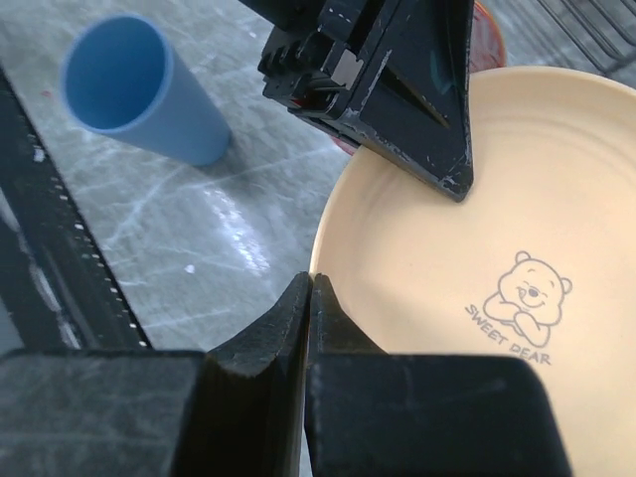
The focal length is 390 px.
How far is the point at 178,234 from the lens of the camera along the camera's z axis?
0.387 metres

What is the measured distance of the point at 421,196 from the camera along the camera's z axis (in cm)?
18.2

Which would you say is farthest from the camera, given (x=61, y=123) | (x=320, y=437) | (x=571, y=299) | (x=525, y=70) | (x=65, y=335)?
(x=61, y=123)

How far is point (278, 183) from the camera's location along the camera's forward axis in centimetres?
37.4

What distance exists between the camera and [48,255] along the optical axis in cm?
40.6

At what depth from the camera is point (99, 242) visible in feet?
1.315

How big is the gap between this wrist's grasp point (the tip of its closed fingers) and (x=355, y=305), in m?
0.027

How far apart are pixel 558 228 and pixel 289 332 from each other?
0.525 ft

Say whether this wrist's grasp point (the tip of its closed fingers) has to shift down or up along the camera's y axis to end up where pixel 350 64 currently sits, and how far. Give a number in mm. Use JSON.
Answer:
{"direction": "up", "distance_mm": 71}

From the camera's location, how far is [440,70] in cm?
14.9

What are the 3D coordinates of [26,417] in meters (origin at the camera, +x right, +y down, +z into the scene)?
(-0.024, 0.014, 0.031)

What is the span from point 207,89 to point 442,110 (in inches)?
12.27

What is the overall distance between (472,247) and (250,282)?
0.234m

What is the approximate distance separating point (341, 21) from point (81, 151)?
15.96 inches

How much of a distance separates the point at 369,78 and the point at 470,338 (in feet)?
0.404

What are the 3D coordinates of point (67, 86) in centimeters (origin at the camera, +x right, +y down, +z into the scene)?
(-18.4, -10.7, 27.6)

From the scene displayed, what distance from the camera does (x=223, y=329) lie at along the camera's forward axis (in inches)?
14.51

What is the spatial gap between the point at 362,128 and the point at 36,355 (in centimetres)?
12.0

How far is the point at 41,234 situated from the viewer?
411 millimetres

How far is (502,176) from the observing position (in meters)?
0.186

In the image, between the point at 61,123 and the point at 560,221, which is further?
the point at 61,123

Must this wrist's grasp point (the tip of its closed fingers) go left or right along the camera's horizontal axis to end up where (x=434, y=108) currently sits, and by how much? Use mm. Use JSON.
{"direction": "right", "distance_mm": 48}

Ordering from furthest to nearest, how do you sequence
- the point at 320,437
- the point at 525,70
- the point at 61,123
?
the point at 61,123
the point at 525,70
the point at 320,437

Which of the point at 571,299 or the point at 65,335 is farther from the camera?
the point at 65,335

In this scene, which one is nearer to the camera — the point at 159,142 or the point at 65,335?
the point at 159,142

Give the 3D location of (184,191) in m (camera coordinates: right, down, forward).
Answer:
(-0.141, -0.045, 0.391)

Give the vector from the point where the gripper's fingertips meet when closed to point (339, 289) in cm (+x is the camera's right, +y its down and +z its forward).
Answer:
(1.1, 0.3, 1.2)
